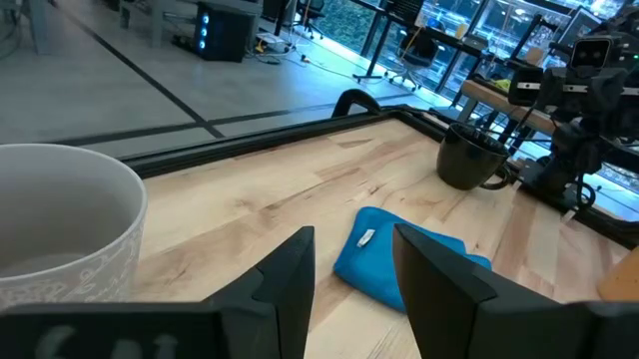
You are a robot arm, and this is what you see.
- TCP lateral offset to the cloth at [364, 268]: Right: 3.0 centimetres.
